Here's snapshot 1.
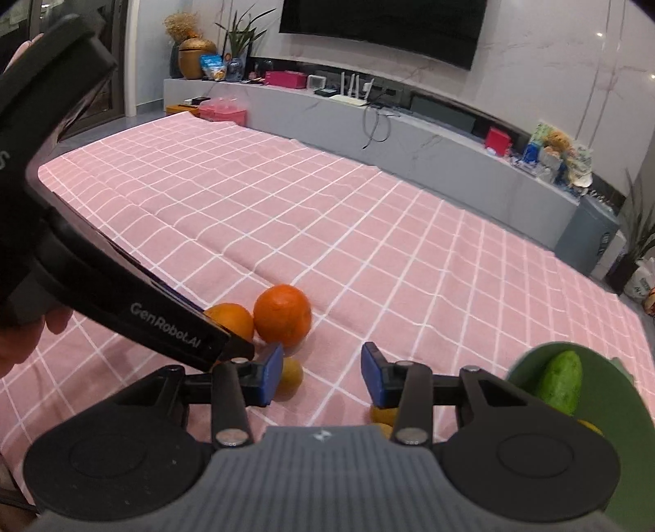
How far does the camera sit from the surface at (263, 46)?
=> 171.3 cm
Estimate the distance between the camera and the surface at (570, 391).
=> 12.9 cm
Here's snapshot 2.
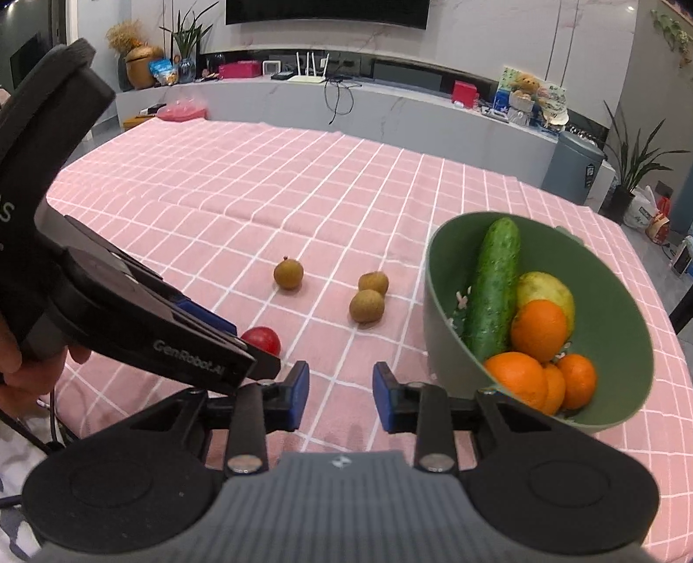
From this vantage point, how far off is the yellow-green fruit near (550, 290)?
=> 22.2 cm
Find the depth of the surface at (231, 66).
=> 168.1 cm
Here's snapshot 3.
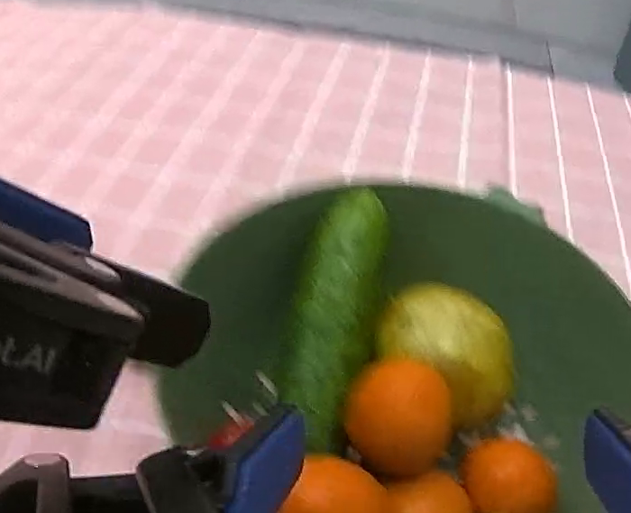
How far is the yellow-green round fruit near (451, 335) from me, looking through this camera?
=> 27.4 cm
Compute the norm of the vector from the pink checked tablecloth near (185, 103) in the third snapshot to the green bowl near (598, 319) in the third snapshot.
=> 35.6 cm
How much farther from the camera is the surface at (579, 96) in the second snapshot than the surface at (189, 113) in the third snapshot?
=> 78.5 cm
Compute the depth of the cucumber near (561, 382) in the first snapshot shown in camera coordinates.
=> 13.4 cm
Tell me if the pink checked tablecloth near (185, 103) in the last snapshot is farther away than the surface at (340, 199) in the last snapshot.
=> yes
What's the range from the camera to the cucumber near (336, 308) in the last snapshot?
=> 27.7 cm
